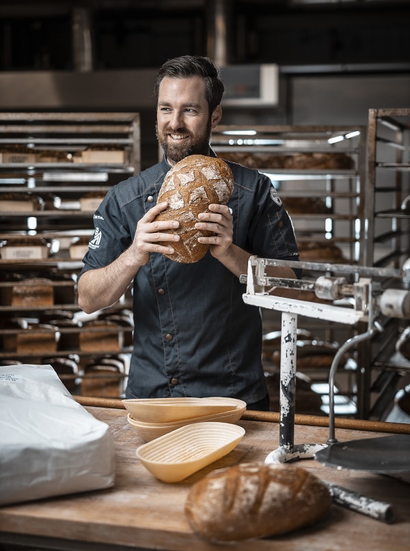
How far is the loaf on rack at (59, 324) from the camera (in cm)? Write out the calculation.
Edge pixels: (40, 324), (78, 324)
Real size ≈ 23.0 cm
Size in pixels = 78 - 40 = 38 px
Focal length ≈ 620 px
Distance from the camera = focal length * real size / size in pixels = 620 * 23.0 / 38 = 375.3 cm
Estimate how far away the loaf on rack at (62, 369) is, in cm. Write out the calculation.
Edge pixels: (44, 357), (78, 392)
Real size ≈ 28.4 cm
Size in pixels = sqrt((78 - 44)^2 + (392 - 357)^2) = 49 px
Distance from the camera = focal length * real size / size in pixels = 620 * 28.4 / 49 = 359.3 cm
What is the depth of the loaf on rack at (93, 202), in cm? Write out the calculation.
Edge pixels: (79, 199), (103, 199)
Real size ≈ 13.2 cm
Size in pixels = 103 - 79 = 24 px
Distance from the camera = focal length * real size / size in pixels = 620 * 13.2 / 24 = 341.0 cm
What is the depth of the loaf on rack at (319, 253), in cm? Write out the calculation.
Edge pixels: (298, 252), (342, 252)
Real size ≈ 25.9 cm
Size in pixels = 342 - 298 = 44 px
Distance from the camera = focal length * real size / size in pixels = 620 * 25.9 / 44 = 365.0 cm
